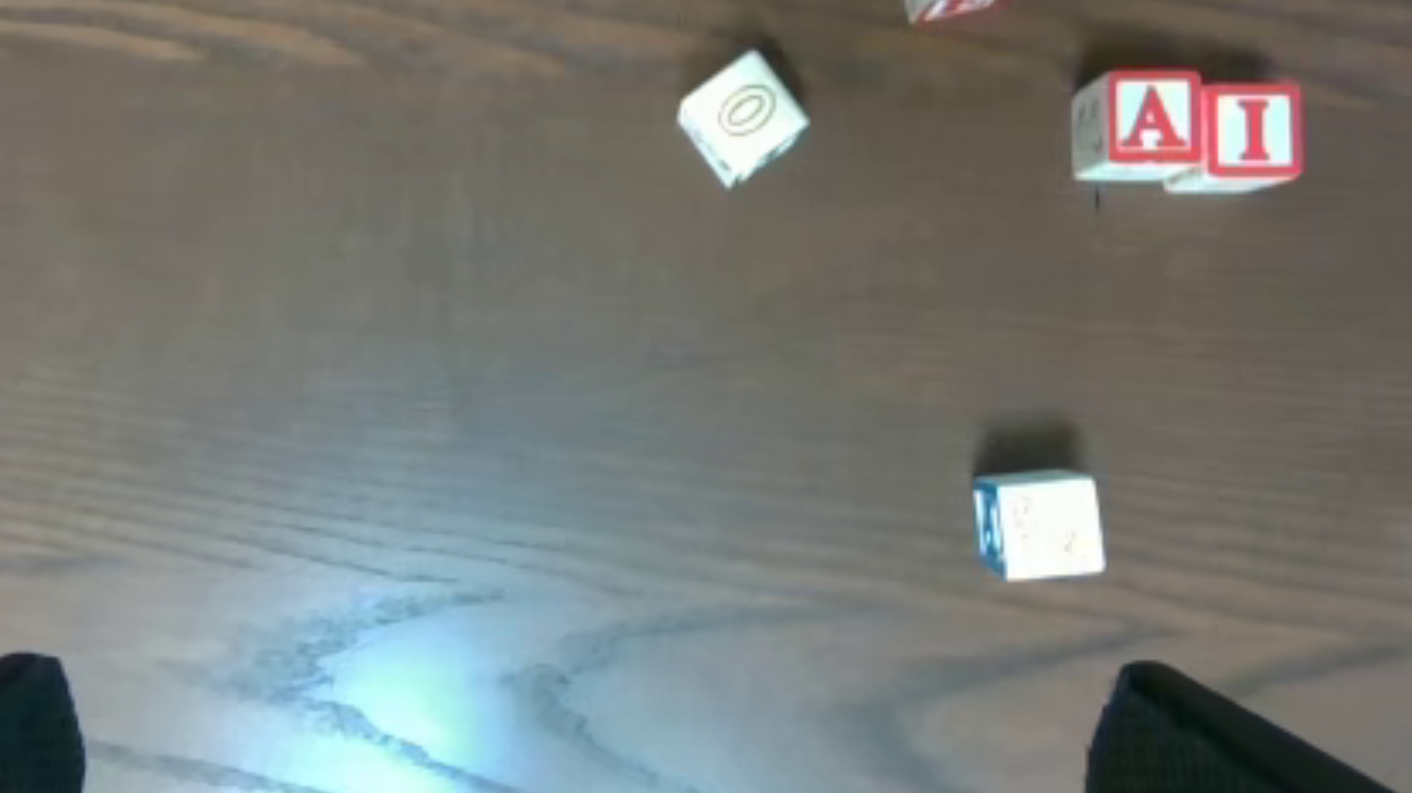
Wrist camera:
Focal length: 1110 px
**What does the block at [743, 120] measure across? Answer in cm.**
3.2 centimetres

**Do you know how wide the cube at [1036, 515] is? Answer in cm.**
Looks like 3.6 centimetres.

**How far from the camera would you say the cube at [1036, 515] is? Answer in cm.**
Somewhere near 34.5 centimetres.

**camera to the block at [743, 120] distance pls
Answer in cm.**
Maybe 35.5 centimetres.

